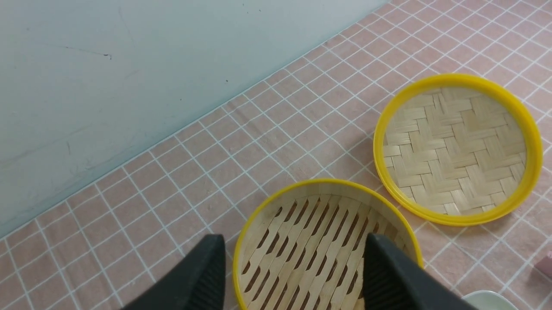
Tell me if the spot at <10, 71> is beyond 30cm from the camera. yes
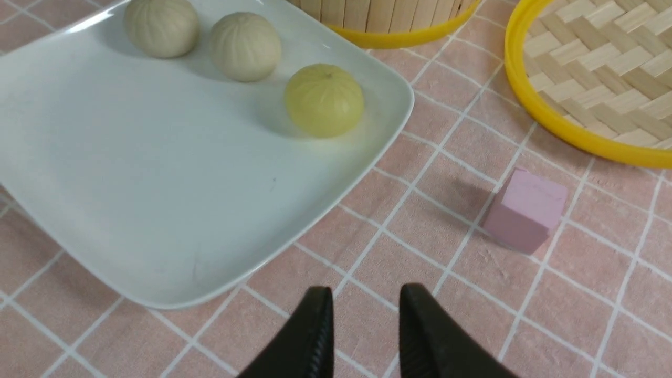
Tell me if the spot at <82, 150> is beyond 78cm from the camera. no
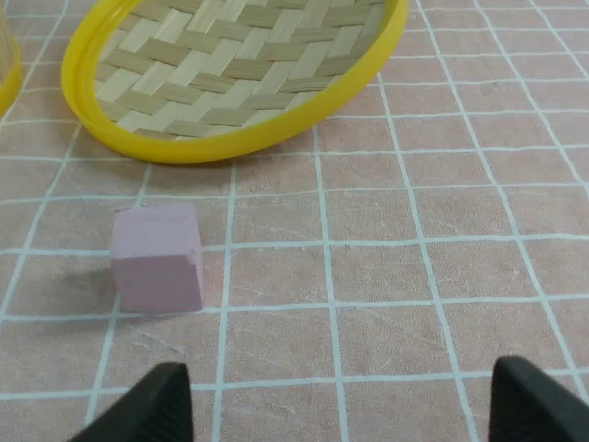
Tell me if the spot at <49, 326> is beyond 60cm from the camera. no
